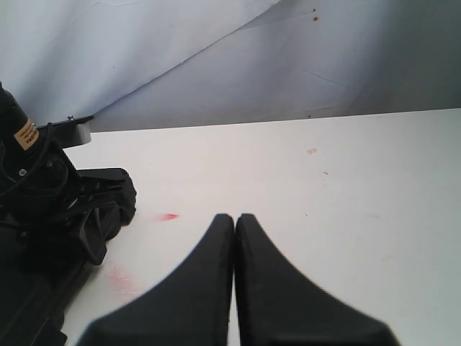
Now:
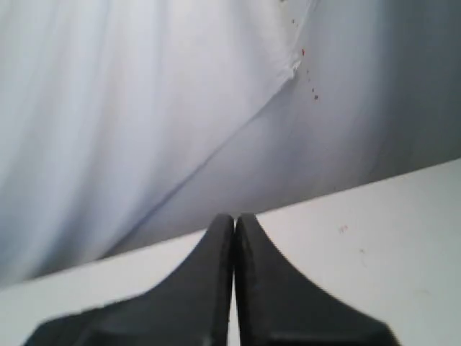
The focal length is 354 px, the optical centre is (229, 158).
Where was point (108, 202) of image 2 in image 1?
[74, 82]
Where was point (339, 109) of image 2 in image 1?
[335, 37]
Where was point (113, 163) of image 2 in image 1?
[85, 39]
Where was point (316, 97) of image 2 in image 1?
[315, 18]
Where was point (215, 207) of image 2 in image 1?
[186, 111]
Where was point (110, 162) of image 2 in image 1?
[82, 37]
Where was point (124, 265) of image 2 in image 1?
[84, 146]
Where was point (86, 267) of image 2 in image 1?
hidden
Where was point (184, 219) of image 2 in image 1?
[152, 117]
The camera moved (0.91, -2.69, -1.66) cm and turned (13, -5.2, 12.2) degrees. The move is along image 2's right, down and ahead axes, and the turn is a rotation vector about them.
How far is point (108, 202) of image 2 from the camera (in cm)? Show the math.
Same point in image 1: (74, 82)
Lens distortion: small
Corrected for the turn = (74, 82) rotated by (-13, 5.2, -12.2) degrees = (109, 193)
Shift in y = 193 − 202 = -9 px, too small to triangulate
Estimated depth ≈ 104.6 cm
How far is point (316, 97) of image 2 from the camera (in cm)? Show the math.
Same point in image 1: (315, 18)
Lens distortion: small
Corrected for the turn = (315, 18) rotated by (-13, 5.2, -12.2) degrees = (321, 85)
Shift in y = 85 − 97 = -12 px
Pixels from centre = 85 − 158 = -73 px
Depth = (focal length × move down − pixels from centre × move ahead) ÷ shift = (354 × (-2.69) − (-73) × (-1.66)) ÷ (-12) = (-952.26 − 121.18) ÷ (-12) = -1073.44 ÷ (-12) = 89.5 cm
